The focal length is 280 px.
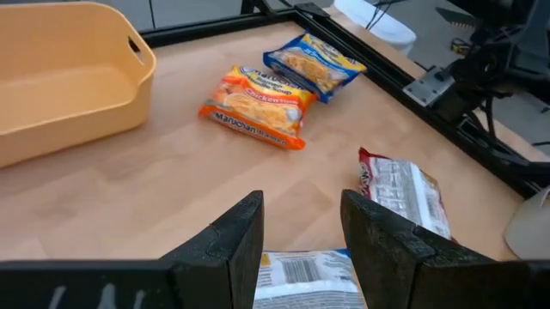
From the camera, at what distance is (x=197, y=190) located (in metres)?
0.294

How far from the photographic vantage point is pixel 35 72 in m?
0.317

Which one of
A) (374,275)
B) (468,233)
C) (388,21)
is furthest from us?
(388,21)

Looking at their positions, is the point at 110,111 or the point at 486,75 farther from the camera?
the point at 486,75

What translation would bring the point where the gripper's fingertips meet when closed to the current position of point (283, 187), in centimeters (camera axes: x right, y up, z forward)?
(-0.3, -1.6, 21.5)

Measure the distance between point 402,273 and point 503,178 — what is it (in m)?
0.504

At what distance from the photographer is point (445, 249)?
0.061 m

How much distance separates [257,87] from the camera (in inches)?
14.88

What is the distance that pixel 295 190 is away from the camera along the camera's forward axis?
32.7cm

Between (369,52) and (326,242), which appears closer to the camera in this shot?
(326,242)

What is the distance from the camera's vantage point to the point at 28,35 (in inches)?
11.53

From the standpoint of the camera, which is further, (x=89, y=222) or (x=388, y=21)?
(x=388, y=21)

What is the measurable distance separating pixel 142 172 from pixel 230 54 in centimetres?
26.1

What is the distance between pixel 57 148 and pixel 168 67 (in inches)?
7.41

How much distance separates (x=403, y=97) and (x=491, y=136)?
0.158 metres

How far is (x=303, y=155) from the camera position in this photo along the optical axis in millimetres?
364

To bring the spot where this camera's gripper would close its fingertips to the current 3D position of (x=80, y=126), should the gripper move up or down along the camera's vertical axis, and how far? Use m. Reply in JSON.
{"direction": "up", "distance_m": 0.048}

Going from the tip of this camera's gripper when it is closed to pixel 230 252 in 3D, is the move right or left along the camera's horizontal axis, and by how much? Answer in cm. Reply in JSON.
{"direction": "left", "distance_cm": 2.0}

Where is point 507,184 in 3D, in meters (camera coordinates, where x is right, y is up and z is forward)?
(0.368, -0.044, 0.440)

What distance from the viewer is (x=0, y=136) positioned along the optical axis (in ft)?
0.726

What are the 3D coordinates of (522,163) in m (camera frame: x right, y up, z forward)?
(0.381, -0.010, 0.429)

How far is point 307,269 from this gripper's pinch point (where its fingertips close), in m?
0.142

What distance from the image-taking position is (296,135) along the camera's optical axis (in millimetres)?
346

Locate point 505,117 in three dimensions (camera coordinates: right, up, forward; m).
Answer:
(1.749, 0.308, 2.110)

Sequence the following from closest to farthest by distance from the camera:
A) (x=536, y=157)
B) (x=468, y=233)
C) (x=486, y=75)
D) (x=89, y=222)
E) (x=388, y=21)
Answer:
(x=89, y=222), (x=468, y=233), (x=486, y=75), (x=536, y=157), (x=388, y=21)

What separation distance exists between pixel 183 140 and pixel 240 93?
92 mm
